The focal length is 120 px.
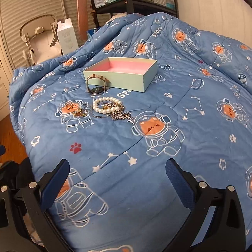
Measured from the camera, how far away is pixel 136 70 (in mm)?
403

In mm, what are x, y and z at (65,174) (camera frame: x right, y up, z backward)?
(-54, -45, -92)

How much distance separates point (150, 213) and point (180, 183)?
70mm

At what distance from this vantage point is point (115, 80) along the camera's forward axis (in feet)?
1.013

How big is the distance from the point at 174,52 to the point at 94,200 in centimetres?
57.2

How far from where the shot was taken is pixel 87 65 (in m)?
0.491

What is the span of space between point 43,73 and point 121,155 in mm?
506

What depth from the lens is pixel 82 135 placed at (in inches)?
8.06

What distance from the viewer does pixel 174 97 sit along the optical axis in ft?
0.907

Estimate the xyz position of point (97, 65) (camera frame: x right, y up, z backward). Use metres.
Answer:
(-0.098, 0.218, -0.381)

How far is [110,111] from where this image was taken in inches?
9.73

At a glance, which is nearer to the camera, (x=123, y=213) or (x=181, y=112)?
(x=123, y=213)

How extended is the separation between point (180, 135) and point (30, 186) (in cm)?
21.9

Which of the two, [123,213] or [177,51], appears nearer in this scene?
[123,213]

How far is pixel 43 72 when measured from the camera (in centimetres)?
39.6

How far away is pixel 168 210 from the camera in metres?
0.113

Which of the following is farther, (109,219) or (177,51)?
(177,51)

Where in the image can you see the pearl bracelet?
[106, 105]
